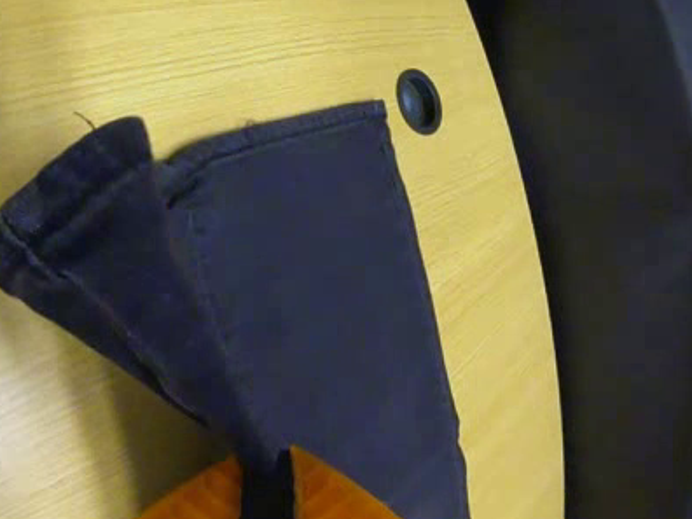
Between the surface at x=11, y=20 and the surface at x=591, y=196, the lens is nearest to the surface at x=11, y=20.
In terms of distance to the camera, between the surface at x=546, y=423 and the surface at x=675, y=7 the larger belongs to the surface at x=546, y=423.
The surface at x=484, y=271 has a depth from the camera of 48.9 centimetres.
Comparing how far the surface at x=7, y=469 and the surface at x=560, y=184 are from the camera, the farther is the surface at x=560, y=184.
